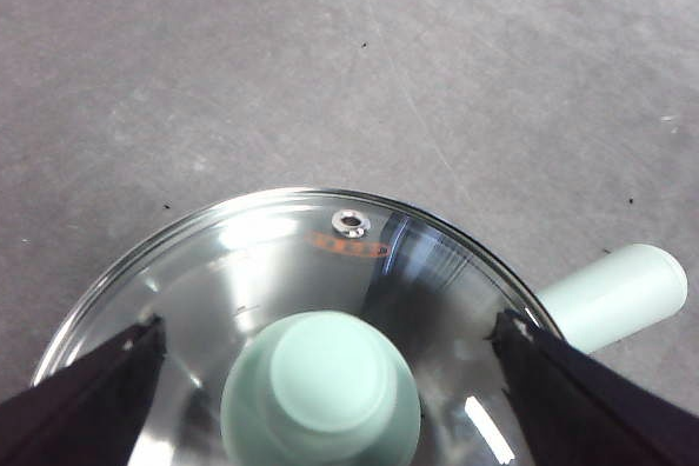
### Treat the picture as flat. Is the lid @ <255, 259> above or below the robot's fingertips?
above

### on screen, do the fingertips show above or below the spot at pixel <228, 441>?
above

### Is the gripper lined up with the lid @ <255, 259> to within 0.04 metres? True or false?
true

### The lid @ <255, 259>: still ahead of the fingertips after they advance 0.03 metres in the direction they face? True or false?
true

